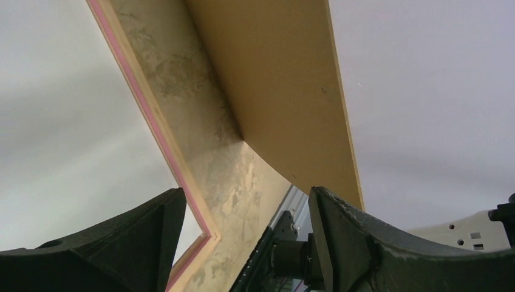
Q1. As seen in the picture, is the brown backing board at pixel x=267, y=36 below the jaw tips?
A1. No

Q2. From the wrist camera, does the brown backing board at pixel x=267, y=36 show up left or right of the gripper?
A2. Right

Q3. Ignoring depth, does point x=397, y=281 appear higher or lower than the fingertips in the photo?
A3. Lower

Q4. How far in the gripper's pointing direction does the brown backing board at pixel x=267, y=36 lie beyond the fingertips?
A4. 127 millimeters

